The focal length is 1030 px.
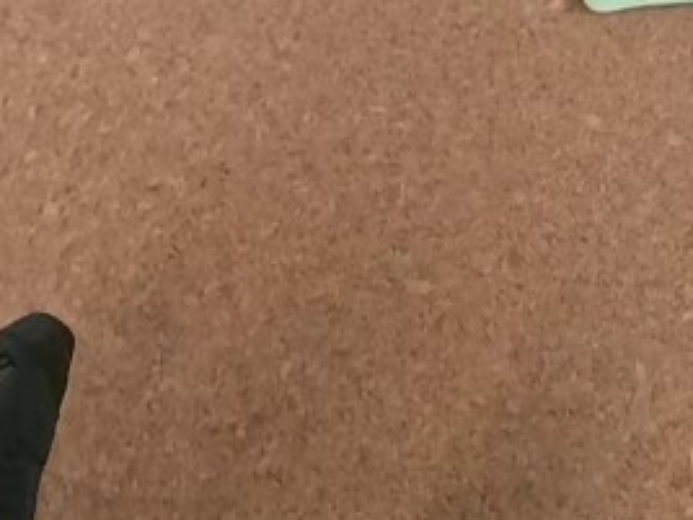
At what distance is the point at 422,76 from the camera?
229 millimetres

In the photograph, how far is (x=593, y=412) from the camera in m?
0.192

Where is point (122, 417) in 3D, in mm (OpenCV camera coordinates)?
(-40, 28, 180)

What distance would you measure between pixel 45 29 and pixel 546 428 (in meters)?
0.136

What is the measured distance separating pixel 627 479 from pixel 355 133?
89 mm

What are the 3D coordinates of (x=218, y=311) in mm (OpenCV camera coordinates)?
(-24, 10, 193)

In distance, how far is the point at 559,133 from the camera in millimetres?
226

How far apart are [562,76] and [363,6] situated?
0.159 feet

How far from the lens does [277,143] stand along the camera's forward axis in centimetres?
21.4

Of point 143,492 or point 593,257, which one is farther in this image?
point 593,257

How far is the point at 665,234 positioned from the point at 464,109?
0.166 ft

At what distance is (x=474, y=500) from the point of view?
18.0cm

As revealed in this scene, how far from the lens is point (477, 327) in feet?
0.650

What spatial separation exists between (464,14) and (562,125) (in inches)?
1.46

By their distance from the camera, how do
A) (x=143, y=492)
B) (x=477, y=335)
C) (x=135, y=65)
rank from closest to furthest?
(x=143, y=492), (x=477, y=335), (x=135, y=65)

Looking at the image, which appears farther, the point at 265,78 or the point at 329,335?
the point at 265,78

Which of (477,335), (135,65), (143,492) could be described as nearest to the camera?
(143,492)

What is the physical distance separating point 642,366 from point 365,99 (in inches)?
3.19

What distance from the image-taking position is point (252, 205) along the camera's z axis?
8.09 inches

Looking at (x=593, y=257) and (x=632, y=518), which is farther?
(x=593, y=257)

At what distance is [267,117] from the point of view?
218 millimetres

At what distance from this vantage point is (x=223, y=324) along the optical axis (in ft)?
0.627

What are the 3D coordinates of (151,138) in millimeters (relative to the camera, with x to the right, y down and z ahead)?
(-40, -25, 211)
